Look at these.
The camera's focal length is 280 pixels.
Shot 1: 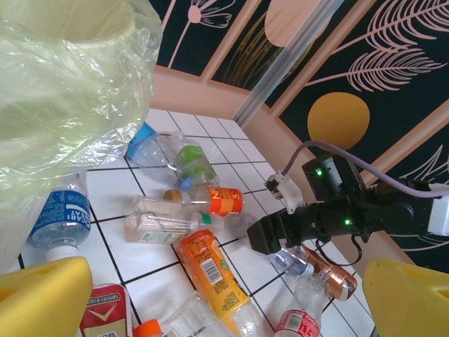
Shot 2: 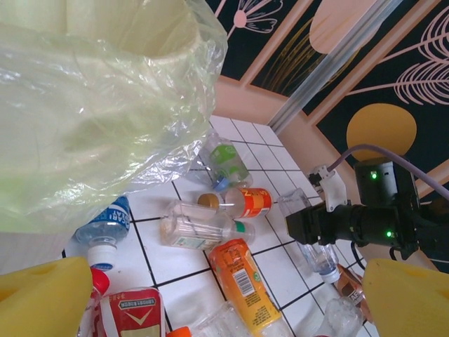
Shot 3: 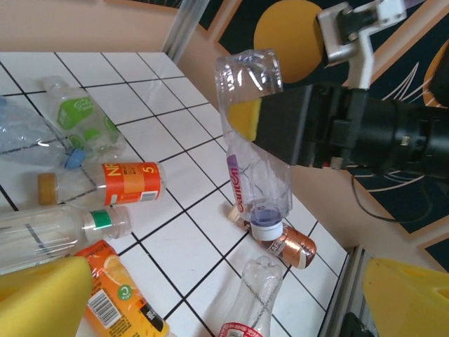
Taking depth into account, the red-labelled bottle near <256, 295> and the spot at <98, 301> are two hundred thirty-eight millimetres apart.
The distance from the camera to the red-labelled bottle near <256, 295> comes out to four hundred twenty-one millimetres.
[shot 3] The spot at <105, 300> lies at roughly two hundred seventy-one millimetres from the camera.
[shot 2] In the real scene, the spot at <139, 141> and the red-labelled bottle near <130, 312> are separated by two hundred sixteen millimetres, point to point.
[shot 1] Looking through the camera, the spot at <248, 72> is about eight hundred fifty-two millimetres away.
